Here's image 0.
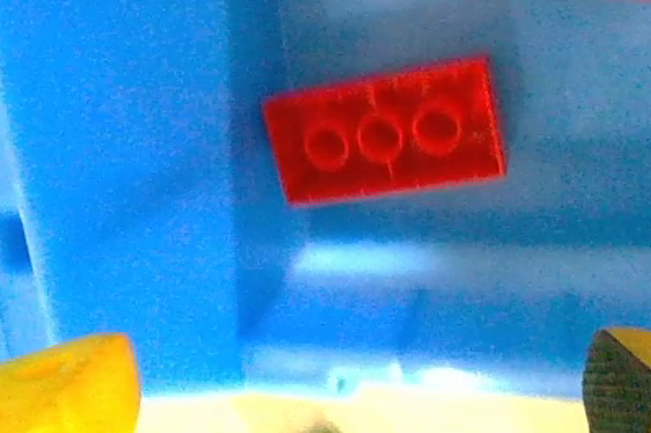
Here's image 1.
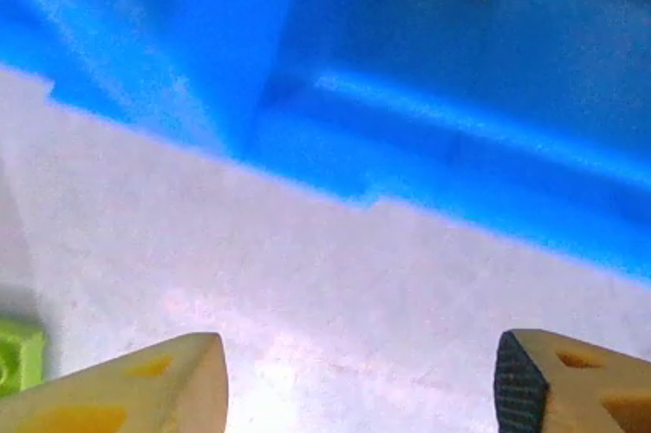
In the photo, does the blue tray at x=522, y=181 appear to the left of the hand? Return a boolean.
False

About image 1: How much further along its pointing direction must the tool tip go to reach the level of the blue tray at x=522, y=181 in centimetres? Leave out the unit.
6.0

